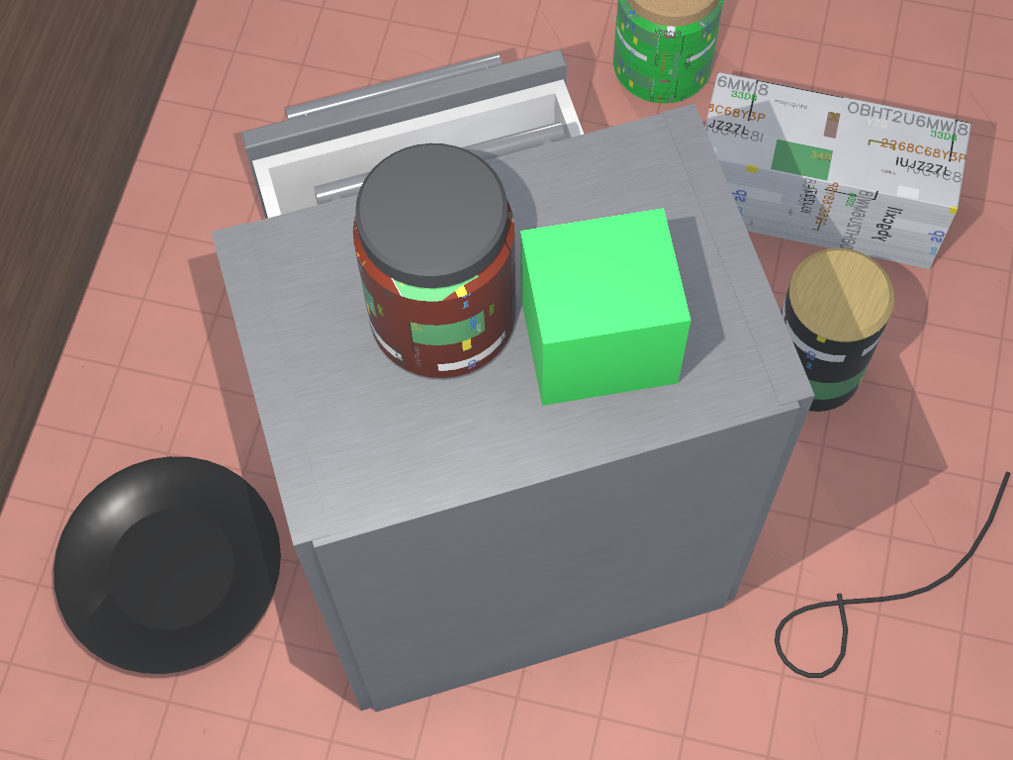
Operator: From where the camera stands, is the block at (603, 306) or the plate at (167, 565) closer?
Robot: block
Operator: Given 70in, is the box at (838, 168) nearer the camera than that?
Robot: Yes
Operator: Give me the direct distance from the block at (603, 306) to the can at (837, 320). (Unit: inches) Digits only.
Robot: 13.8
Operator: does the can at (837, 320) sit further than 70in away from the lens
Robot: No
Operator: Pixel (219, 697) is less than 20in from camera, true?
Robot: No
